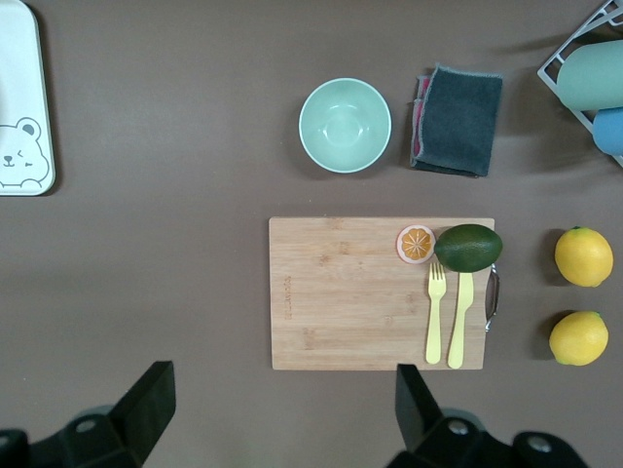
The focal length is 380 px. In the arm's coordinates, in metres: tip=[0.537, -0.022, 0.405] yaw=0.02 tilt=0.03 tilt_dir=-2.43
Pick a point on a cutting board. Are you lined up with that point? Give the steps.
Cutting board: pixel (348, 304)
Where the gripper would land: (309, 240)
Gap right in the picture ≈ 0.058 m
Gap up in the picture ≈ -0.098 m
Picture right, in the arm's axes = (cos(yaw), sin(yaw)) = (cos(0.02), sin(0.02)) = (1.000, 0.020)
Picture up, in the arm's axes = (-sin(yaw), cos(yaw)) = (-0.020, 1.000)
Move = gap right × picture right + gap up × picture up = 0.058 × (1.000, 0.020) + (-0.098) × (-0.020, 1.000) = (0.060, -0.097) m
New position = tip + move = (0.537, -0.022) + (0.060, -0.097) = (0.597, -0.119) m
Distance to move = √(0.060² + (-0.097)²) = 0.114 m
Lined up (within 0.02 m)? 0.114 ≥ 0.02, so no
